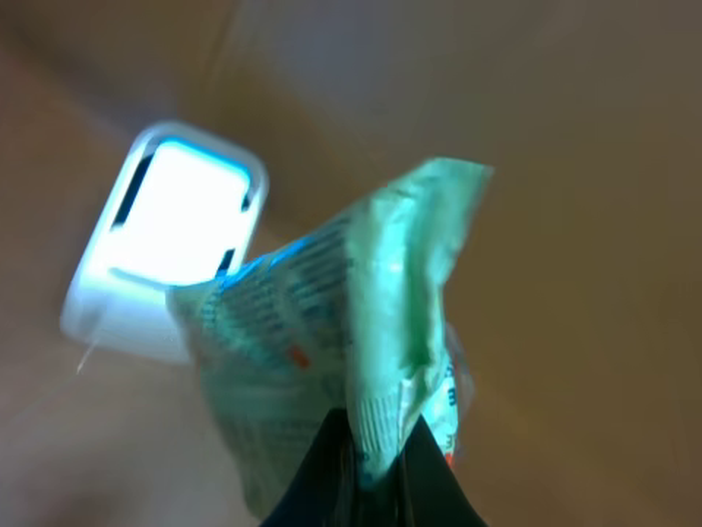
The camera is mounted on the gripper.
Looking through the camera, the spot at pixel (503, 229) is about 35.8 cm away.
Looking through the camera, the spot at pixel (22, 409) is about 29.0 cm away.
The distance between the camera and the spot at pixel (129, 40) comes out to 36.4 cm.
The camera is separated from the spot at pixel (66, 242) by 34.2 cm.
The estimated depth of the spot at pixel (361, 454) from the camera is 7.9 cm.
